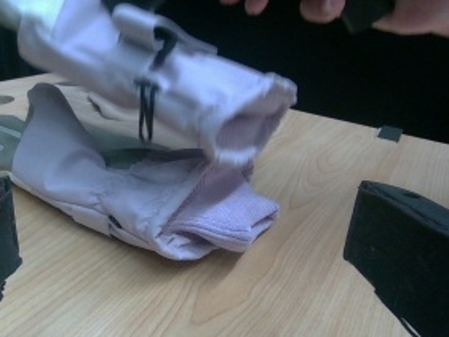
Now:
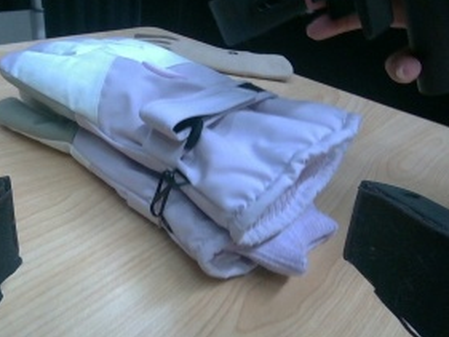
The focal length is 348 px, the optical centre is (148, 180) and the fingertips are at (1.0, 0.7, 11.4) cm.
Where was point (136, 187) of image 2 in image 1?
[81, 198]
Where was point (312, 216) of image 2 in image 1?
[254, 199]
